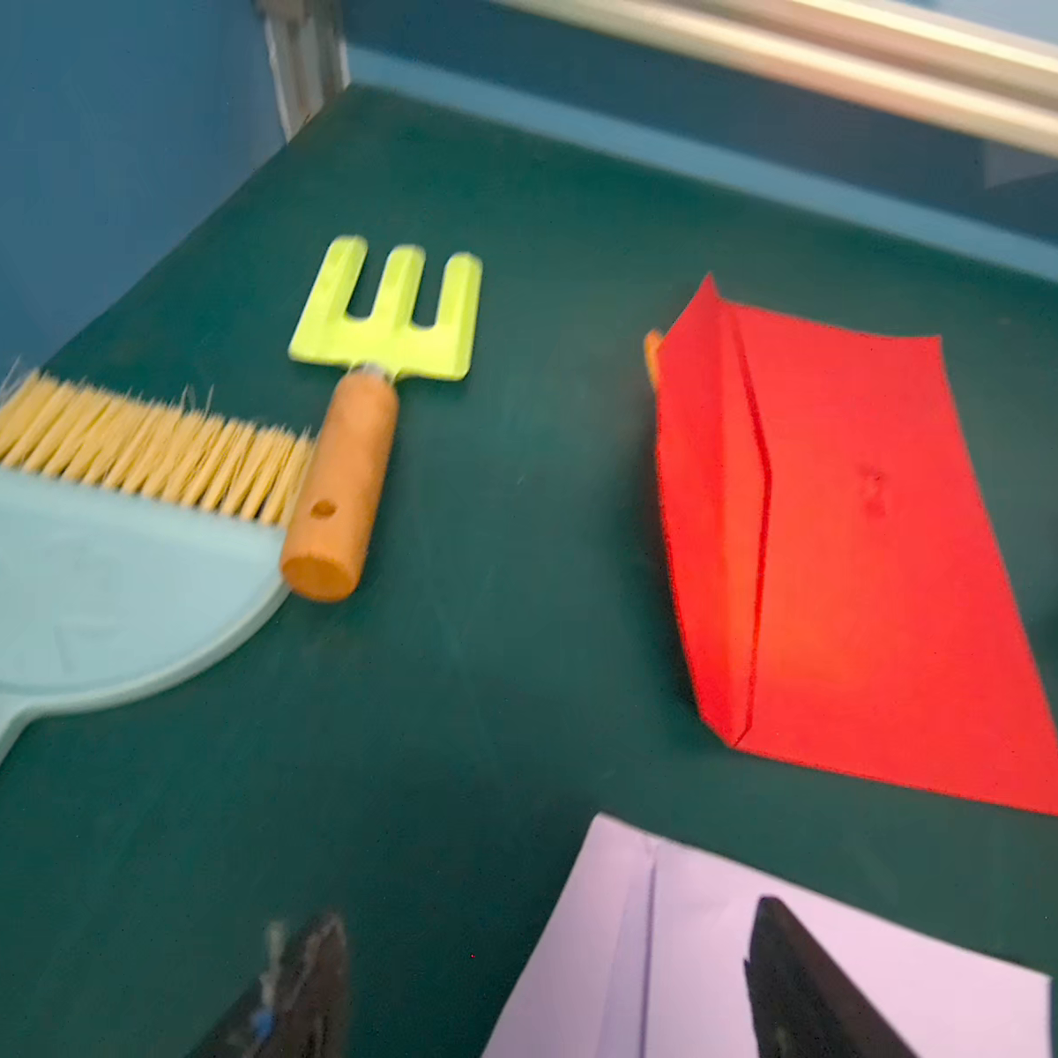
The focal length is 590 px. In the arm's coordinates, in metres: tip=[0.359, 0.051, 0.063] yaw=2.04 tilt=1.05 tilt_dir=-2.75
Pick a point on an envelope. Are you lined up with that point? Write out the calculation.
Envelope: at (633, 986)
Going straight down, the gripper lands at: (518, 937)
Offset right in the picture ≈ 0.027 m
Offset up in the picture ≈ -0.009 m
Picture right, in the arm's axes = (cos(yaw), sin(yaw)) = (cos(2.04), sin(2.04)) = (-0.452, 0.892)
Picture up, in the arm's axes = (-sin(yaw), cos(yaw)) = (-0.892, -0.452)
Move = offset right × picture right + offset up × picture up = 0.027 × (-0.452, 0.892) + (-0.009) × (-0.892, -0.452) = (-0.004, 0.028) m
New position = tip + move = (0.359, 0.051) + (-0.004, 0.028) = (0.355, 0.079) m
Distance to move = √((-0.004)² + 0.028²) = 0.028 m
Lined up (within 0.02 m)? 0.028 ≥ 0.02, so no
